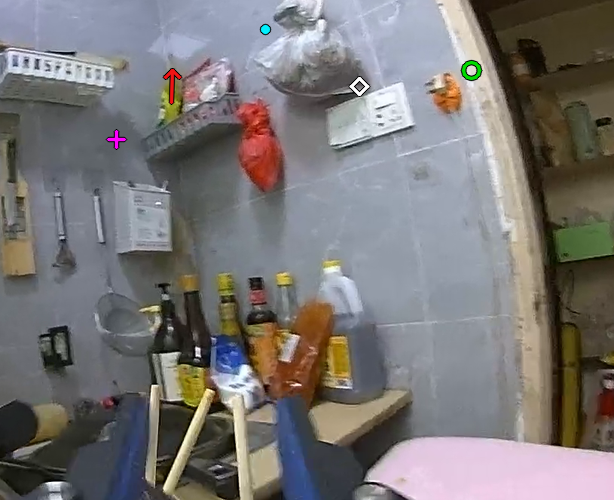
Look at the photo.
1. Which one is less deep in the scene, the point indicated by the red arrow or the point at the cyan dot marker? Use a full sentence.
Out of the point indicated by the red arrow and the point at the cyan dot marker, closest to the camera is the point at the cyan dot marker.
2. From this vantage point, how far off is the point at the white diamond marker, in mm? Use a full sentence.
The depth of the point at the white diamond marker is 839 mm.
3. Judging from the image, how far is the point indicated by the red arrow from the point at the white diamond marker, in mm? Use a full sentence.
The distance from the point indicated by the red arrow to the point at the white diamond marker is 581 mm.
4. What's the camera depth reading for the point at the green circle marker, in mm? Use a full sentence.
From the viewpoint of this photo, the point at the green circle marker is 736 mm away.
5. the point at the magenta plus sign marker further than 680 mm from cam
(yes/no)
Yes
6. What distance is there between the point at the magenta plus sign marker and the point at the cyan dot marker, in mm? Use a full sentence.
The direct distance between the point at the magenta plus sign marker and the point at the cyan dot marker works out to 435 mm.
